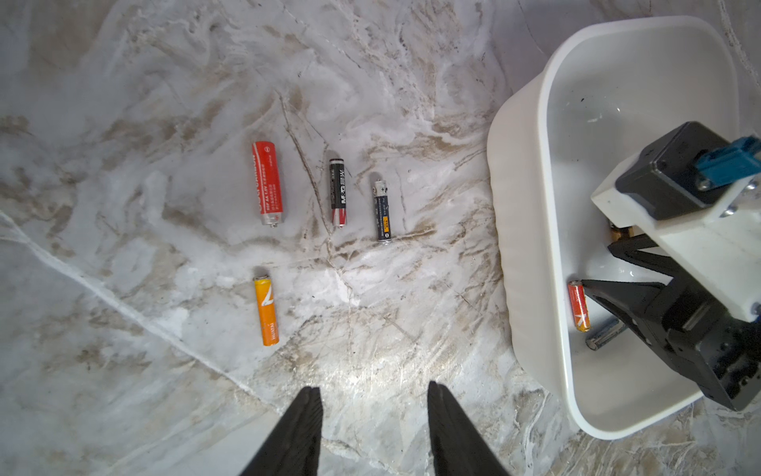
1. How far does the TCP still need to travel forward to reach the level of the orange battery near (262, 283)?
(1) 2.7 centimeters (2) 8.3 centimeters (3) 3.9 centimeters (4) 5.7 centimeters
2
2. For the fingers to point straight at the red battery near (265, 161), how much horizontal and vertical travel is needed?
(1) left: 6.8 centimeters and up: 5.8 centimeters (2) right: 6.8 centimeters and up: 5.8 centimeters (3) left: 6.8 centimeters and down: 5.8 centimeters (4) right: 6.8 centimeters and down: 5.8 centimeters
1
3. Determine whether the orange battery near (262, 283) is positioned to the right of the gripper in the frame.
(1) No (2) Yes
1
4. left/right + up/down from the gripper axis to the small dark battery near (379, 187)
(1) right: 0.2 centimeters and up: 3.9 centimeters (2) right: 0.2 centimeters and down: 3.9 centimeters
1
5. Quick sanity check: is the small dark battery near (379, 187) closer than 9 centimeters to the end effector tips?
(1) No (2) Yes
1
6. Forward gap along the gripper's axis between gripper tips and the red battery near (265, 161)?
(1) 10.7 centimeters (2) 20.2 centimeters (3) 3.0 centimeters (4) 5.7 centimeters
1
